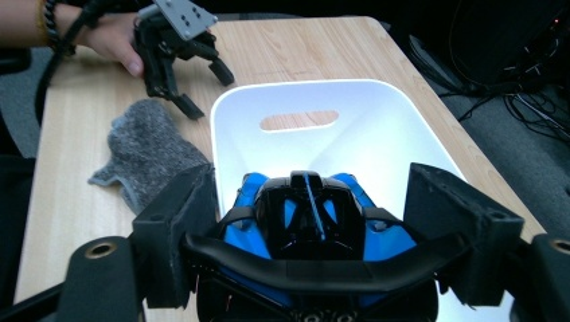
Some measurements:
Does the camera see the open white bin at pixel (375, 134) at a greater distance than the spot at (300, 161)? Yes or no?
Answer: No
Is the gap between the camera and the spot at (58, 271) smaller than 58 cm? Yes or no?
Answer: Yes
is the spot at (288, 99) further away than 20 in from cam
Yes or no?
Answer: No
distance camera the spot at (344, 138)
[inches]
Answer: About 13 in from the camera.
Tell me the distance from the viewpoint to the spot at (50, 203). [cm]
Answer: Around 31 cm.
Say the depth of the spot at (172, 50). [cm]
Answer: 37 cm or so.
